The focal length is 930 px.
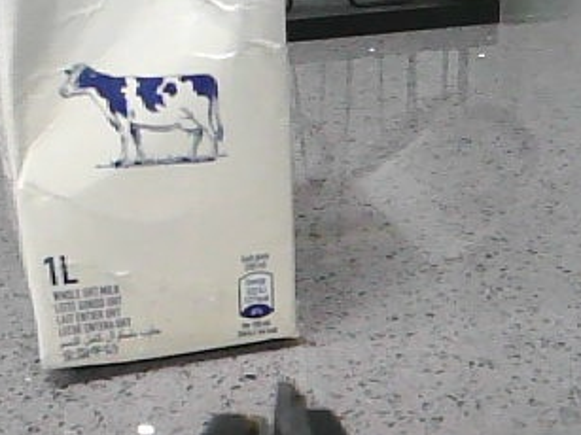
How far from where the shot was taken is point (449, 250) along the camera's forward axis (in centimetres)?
32.2

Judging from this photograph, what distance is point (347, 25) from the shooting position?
0.596 metres

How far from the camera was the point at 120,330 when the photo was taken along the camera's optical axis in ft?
0.839

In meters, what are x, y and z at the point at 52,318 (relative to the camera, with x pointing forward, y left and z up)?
(0.250, 0.065, -0.027)

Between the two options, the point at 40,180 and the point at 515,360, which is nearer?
the point at 40,180

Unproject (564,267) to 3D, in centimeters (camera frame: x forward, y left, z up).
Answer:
(30.7, -9.0, -1.7)

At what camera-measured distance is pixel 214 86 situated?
0.236m

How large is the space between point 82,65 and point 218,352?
9.3 centimetres

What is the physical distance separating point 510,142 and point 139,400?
22.7 centimetres

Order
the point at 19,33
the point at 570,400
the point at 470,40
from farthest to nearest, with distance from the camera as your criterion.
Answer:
the point at 470,40, the point at 570,400, the point at 19,33

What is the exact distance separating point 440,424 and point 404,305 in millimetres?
61

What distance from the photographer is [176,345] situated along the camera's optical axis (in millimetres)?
262

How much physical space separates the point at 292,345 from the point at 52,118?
0.096 m

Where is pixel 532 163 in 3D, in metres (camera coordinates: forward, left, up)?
(0.390, -0.100, 0.022)

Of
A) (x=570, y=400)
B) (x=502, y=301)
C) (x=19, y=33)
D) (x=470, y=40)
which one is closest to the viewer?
(x=19, y=33)

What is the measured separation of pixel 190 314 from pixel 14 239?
0.393 feet

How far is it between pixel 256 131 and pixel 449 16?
38.8 cm

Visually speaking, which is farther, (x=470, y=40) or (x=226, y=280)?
(x=470, y=40)

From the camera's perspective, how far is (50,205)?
0.781 feet

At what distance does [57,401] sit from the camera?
25.2 centimetres

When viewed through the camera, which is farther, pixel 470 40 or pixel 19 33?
pixel 470 40

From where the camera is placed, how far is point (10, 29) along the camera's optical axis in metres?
0.221

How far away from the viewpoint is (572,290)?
0.964ft
